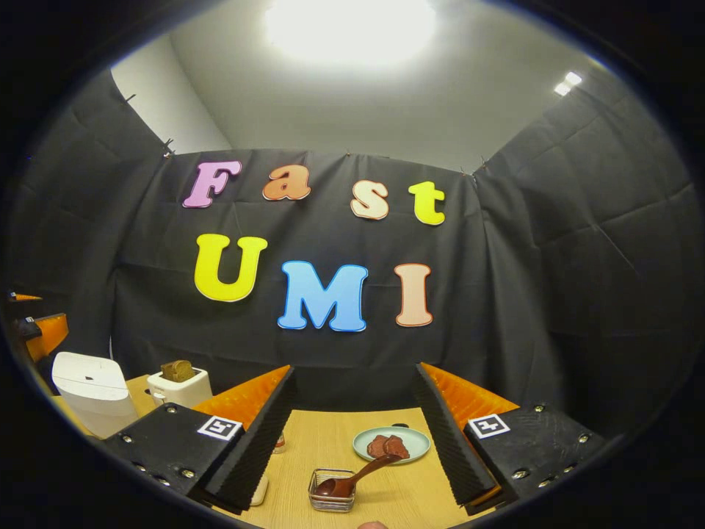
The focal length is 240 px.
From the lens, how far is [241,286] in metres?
0.91

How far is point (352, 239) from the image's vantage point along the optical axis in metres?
1.05

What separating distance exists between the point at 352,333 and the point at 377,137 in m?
2.62

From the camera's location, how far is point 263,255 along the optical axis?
963 millimetres

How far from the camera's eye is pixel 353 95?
1.92 meters

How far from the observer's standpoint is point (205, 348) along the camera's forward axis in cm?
80.2

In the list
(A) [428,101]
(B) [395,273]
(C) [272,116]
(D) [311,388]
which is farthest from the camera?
(C) [272,116]

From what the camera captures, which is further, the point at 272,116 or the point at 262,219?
the point at 272,116

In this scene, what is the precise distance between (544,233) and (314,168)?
115.9 cm

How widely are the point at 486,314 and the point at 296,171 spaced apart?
1209mm

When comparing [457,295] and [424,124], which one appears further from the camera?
[424,124]

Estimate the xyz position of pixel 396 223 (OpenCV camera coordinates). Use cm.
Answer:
(20.9, -22.2, 110.8)

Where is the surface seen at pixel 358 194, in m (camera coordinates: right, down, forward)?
(0.030, -0.394, 1.127)

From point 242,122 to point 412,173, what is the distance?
2.58m

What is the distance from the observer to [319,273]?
0.98 m

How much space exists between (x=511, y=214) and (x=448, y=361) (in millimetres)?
865

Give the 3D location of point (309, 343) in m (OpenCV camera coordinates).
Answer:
(-0.172, 0.357, 0.888)

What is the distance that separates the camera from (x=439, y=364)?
896 mm

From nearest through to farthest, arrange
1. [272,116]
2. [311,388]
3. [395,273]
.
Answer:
1. [311,388]
2. [395,273]
3. [272,116]

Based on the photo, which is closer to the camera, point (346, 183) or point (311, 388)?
point (311, 388)

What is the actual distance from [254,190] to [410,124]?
211.6 centimetres

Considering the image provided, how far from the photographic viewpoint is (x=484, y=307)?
0.96 metres

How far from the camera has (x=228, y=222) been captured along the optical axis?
3.122 ft
